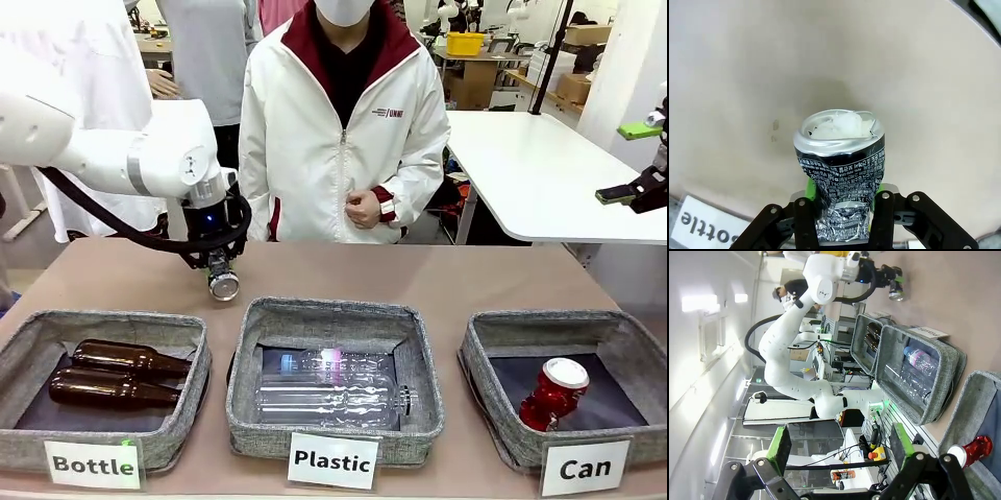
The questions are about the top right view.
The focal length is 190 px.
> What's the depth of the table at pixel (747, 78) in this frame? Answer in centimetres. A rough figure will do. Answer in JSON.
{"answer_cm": 15}
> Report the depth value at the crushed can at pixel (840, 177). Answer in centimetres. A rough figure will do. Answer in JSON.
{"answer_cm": 11}
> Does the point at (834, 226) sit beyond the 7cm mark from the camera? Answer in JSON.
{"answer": true}
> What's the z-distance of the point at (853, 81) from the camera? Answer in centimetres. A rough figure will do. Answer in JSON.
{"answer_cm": 15}
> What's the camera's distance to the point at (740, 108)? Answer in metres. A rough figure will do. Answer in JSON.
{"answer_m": 0.16}
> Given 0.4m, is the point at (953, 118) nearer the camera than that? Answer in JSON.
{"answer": true}
